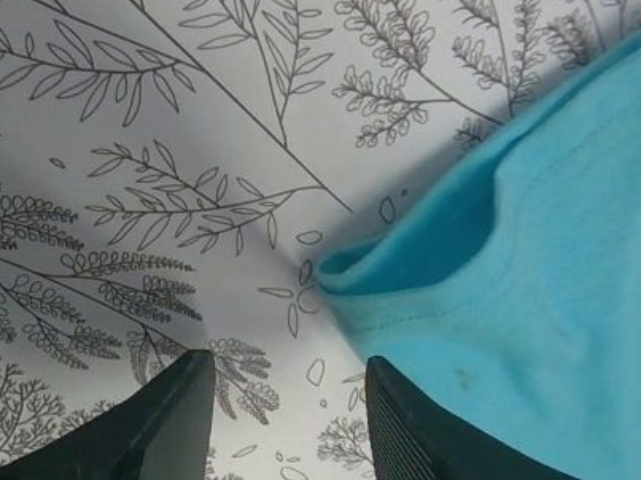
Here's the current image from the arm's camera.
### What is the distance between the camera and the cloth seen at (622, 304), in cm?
About 19.2 cm

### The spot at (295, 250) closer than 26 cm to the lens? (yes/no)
Yes

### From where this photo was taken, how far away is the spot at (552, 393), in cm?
About 19.8 cm

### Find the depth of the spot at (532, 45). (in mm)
About 151 mm

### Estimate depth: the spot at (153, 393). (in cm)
About 11.0 cm

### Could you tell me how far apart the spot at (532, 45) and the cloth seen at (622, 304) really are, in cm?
About 8.8 cm

